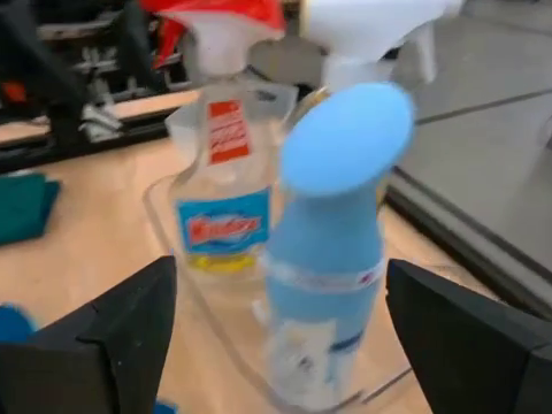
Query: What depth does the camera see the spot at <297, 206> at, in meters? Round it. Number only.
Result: 0.16
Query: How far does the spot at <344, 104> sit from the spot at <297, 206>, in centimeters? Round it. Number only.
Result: 5
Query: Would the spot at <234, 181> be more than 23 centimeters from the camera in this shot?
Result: yep
